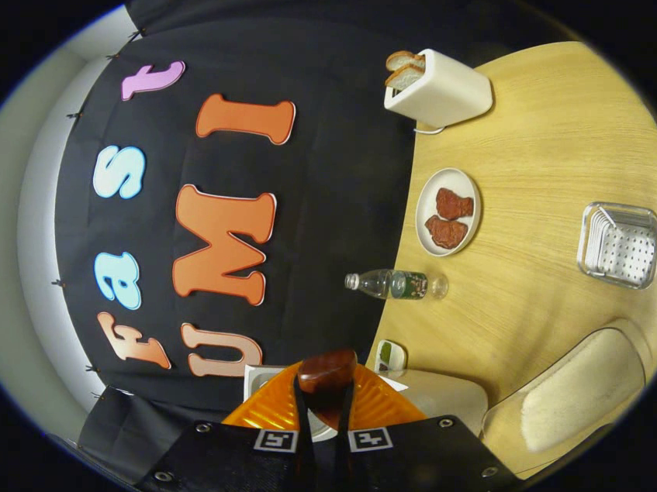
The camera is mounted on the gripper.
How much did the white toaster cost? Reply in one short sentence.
I can't tell the toaster's price from the photo.
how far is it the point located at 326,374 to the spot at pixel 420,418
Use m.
0.044 meters
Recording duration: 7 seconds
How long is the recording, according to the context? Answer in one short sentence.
The recording is 7 seconds long.
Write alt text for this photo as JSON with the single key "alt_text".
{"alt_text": "Sideways fisheye view of a wooden table with kitchen items beside a black backdrop with colourful letters, seen from a gripper with orange fingers"}
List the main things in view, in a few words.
Toaster with bread, plate of food, bottle, metal basket, wall letters, gripper
